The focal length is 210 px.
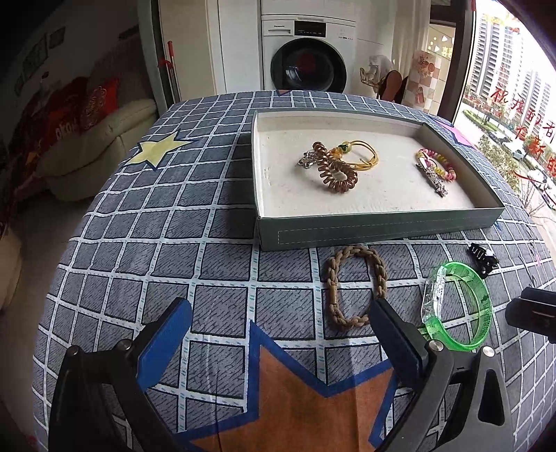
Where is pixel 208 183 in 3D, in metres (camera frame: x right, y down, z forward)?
(-0.075, -0.057, 0.211)

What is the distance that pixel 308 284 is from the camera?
143 mm

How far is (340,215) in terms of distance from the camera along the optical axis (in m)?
0.133

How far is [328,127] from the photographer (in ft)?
0.924

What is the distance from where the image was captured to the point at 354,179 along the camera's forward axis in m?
0.192

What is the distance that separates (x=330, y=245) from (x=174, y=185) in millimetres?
178

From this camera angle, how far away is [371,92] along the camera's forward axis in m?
1.097

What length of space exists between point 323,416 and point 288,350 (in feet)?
0.159

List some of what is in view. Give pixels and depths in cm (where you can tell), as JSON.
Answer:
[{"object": "sofa", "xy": [104, 139]}, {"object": "washing machine", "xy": [309, 66], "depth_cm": 97.1}, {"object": "green tray", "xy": [378, 233], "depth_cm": 15.5}, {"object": "pink-yellow bead bracelet", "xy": [438, 163]}, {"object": "tan braided bracelet", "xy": [354, 283]}, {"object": "brown coil hair tie", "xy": [335, 170]}]

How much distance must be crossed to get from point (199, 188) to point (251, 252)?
10.2 centimetres

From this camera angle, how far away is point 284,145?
0.253m

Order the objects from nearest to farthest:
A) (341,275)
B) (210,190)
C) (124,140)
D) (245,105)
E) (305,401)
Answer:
1. (305,401)
2. (341,275)
3. (210,190)
4. (245,105)
5. (124,140)

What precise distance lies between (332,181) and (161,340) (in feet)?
0.593

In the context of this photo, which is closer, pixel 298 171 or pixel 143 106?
pixel 298 171

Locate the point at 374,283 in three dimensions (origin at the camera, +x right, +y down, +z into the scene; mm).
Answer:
(67, 33, 141)

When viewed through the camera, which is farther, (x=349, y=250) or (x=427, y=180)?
(x=427, y=180)

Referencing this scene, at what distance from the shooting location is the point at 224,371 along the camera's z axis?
0.108 metres

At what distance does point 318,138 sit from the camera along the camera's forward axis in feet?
0.869
